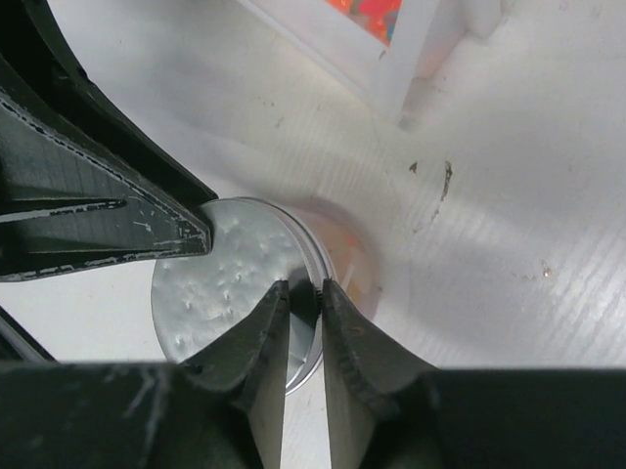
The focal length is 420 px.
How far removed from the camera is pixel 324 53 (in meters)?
0.18

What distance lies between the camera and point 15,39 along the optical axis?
0.16 m

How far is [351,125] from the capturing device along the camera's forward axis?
213 mm

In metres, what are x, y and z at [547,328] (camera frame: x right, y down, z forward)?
(0.098, 0.039, 0.175)

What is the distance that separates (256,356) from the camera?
0.08 m

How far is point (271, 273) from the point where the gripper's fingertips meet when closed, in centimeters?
1.7

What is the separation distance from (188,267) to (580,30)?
0.613 feet

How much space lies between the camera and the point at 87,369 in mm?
34

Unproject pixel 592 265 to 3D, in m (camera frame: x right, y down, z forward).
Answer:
(0.112, 0.012, 0.169)

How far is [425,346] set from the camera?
0.646 ft

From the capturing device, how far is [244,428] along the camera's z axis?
0.05m

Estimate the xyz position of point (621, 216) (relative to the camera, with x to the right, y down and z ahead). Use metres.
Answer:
(0.121, -0.007, 0.165)

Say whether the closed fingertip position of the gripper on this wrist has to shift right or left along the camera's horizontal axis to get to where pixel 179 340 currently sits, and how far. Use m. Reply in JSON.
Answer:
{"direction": "left", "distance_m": 0.053}

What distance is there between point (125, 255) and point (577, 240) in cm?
18.2

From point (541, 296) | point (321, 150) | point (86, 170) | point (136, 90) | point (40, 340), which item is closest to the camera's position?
point (86, 170)

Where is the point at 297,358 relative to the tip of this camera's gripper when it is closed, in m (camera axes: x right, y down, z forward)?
(-0.003, 0.025, 0.000)

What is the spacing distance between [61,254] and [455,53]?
188 millimetres

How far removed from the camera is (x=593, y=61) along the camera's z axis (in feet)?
0.55

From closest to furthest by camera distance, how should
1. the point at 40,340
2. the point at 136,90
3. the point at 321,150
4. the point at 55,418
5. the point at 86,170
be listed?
the point at 55,418 < the point at 86,170 < the point at 321,150 < the point at 136,90 < the point at 40,340

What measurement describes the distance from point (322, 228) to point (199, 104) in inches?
4.70

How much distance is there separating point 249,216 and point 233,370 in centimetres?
9.8

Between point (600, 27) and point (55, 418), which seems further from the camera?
point (600, 27)

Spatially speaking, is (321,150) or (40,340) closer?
(321,150)

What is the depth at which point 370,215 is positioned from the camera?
8.24 inches

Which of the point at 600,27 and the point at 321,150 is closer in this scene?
the point at 600,27

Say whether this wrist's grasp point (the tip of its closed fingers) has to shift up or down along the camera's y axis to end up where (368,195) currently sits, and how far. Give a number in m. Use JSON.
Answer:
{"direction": "up", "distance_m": 0.038}

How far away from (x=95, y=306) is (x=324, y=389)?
0.18 m
